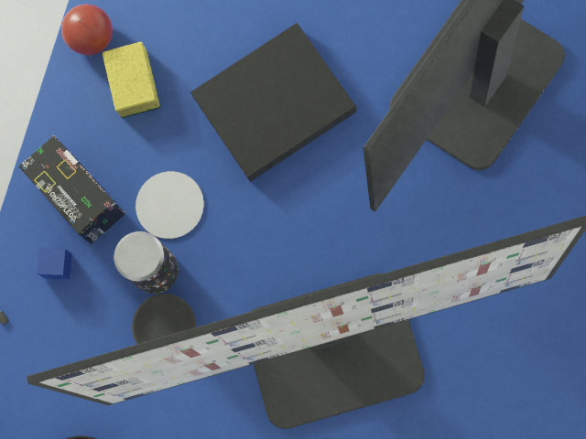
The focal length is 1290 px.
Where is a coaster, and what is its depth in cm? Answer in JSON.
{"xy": [169, 205], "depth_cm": 181.7}
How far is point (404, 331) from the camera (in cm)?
174.8
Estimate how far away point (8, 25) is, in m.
2.711
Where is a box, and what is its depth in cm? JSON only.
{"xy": [274, 101], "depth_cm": 180.8}
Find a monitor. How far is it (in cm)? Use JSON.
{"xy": [477, 104], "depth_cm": 180.3}
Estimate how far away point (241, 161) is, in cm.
179.5
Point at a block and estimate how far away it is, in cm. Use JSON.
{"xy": [54, 263], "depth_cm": 178.0}
